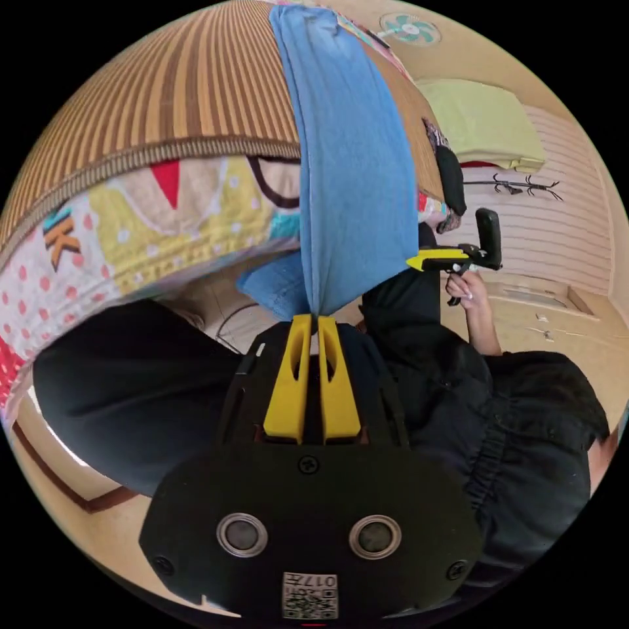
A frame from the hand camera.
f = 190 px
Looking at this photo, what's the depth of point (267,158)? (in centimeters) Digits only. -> 12.5
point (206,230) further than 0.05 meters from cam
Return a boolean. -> true
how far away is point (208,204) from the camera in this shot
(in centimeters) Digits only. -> 11.3
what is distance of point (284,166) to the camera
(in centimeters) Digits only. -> 13.9
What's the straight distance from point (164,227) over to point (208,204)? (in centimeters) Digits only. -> 3.8
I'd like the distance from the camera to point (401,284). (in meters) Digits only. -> 0.488
